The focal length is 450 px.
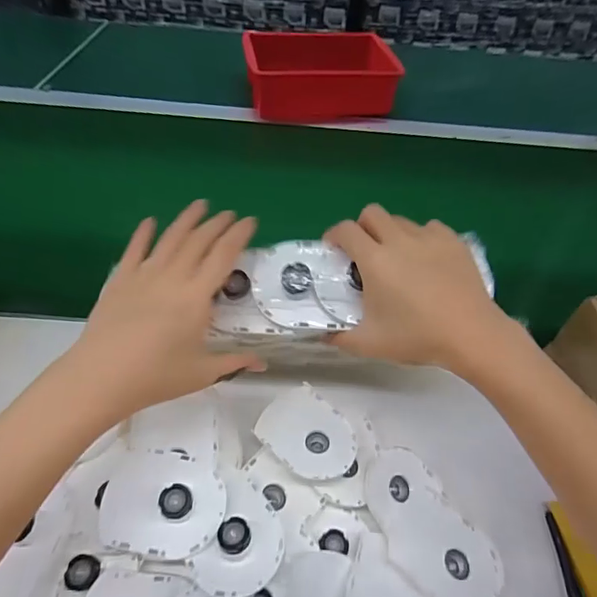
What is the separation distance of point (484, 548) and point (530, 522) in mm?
41

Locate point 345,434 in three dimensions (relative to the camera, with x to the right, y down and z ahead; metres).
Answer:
(0.036, 0.102, 0.345)

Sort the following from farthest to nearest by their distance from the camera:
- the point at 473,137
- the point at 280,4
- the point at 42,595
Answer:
the point at 280,4
the point at 473,137
the point at 42,595

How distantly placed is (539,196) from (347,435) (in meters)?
0.78

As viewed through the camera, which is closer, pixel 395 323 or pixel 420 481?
pixel 395 323

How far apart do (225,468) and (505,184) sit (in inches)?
34.83

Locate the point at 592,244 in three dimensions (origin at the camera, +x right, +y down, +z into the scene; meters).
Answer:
(0.533, -0.099, 0.810)

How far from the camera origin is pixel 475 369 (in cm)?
23.5

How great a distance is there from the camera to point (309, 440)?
0.34m

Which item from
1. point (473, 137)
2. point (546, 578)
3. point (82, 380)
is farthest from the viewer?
point (473, 137)

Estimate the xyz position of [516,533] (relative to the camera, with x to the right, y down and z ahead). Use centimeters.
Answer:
(15.4, 16.5, 32.4)

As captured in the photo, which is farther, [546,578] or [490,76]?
[490,76]

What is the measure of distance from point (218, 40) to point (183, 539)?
43.19 inches

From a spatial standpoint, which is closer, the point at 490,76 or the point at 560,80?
the point at 560,80

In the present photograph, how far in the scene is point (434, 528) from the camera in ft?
1.07

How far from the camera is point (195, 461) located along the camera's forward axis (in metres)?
0.30

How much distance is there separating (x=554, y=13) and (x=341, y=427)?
90.74 inches

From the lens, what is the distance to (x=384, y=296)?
0.841 ft

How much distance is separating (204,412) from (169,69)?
3.218 ft

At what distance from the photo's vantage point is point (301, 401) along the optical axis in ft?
1.19

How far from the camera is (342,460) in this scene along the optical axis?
33.1 centimetres

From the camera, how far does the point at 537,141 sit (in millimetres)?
752

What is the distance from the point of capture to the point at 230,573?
271mm
